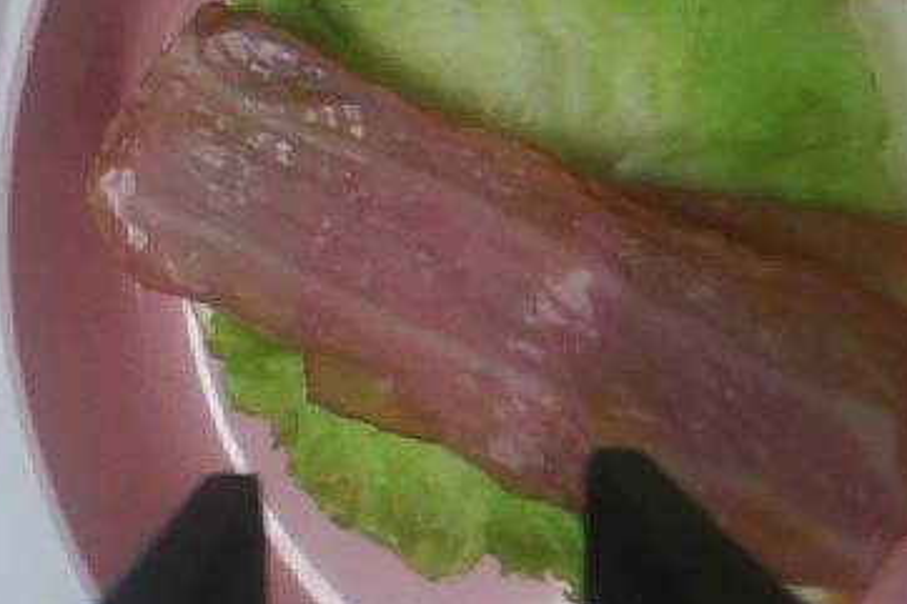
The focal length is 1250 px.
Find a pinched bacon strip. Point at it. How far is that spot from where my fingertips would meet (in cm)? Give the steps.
Where the fingertips would meet: pixel (403, 551), depth ≈ 12.0 cm
Pinched bacon strip: pixel (547, 317), depth ≈ 17.7 cm
Forward = object depth - fingertip depth = 17.7 - 12.0 = 5.7 cm
Right of the fingertips ≈ 2.1 cm
Down from the fingertips ≈ -1.8 cm
Distance = sqrt(forward^2 + right^2 + down^2) = sqrt(5.7^2 + 2.1^2 + (-1.8)^2) = 6.3 cm
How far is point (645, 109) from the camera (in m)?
0.178
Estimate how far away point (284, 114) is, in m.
0.196
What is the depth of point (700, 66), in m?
0.173
